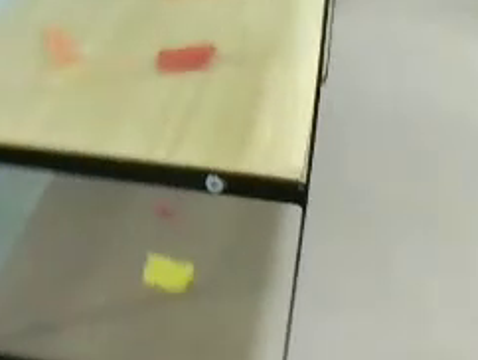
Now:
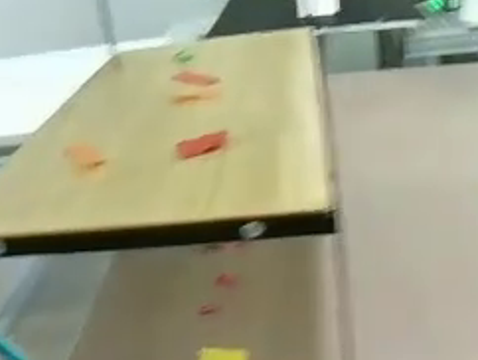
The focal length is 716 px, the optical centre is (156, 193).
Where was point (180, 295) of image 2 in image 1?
[144, 184]
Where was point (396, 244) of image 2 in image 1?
[376, 173]
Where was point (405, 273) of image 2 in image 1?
[379, 210]
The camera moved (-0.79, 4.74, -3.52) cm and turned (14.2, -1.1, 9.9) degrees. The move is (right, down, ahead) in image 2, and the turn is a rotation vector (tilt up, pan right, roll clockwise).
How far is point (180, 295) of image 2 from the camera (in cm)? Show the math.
Same point in image 1: (144, 184)
Lens distortion: small
Without the rotation = (144, 184) rotated by (-14.2, 1.1, -9.9) degrees = (172, 365)
Shift in y = 365 - 295 = 70 px
Pixels from centre = 365 - 193 = 172 px
Depth = (focal length · move down - pixels from centre · move ahead) / shift = (716 · 4.74 - 172 · (-3.52)) / 70 = (3393.84 - (-605.44)) / 70 = 3999.28 / 70 = 57.1 cm
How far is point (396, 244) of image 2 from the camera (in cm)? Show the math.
Same point in image 1: (376, 173)
Lens distortion: too large to triangulate
Depth ≈ 58.2 cm
